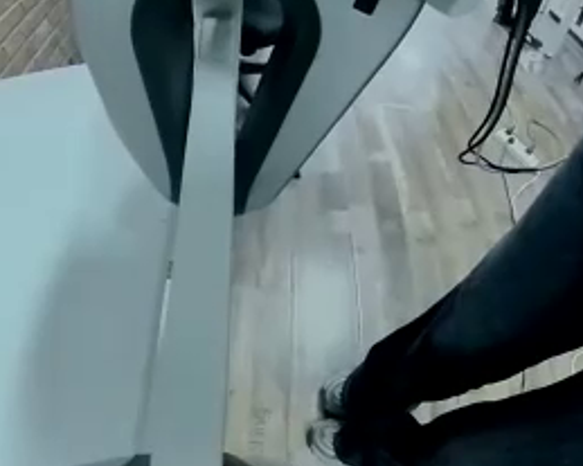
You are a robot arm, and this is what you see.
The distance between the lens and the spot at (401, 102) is 156.9cm.
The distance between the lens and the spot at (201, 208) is 10.9cm.
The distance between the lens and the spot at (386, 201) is 122.3cm.
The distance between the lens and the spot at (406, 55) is 183.7cm.
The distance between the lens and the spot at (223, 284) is 10.0cm.
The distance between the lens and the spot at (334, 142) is 135.8cm.
